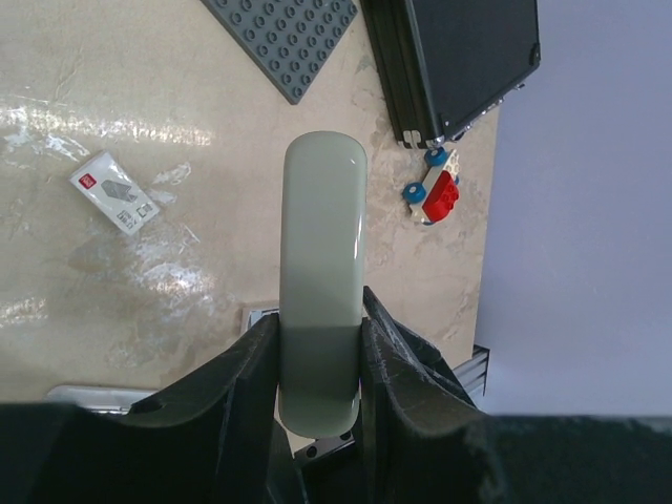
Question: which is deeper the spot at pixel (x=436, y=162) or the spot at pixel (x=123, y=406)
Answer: The spot at pixel (x=436, y=162)

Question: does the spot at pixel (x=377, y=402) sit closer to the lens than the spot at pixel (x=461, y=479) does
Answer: Nope

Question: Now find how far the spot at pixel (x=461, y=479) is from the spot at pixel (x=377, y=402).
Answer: 4.0 centimeters

